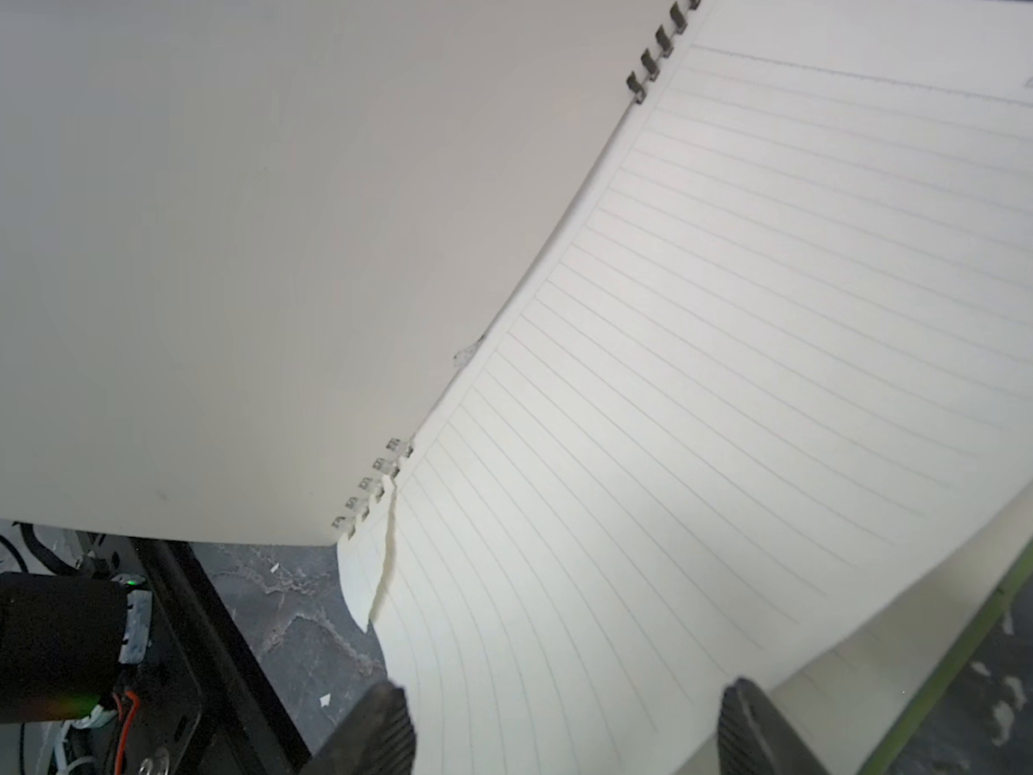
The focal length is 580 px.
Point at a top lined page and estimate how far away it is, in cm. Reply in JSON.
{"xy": [891, 238], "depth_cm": 15.6}
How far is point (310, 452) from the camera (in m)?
0.202
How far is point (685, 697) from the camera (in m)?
0.147
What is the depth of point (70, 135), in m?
0.123
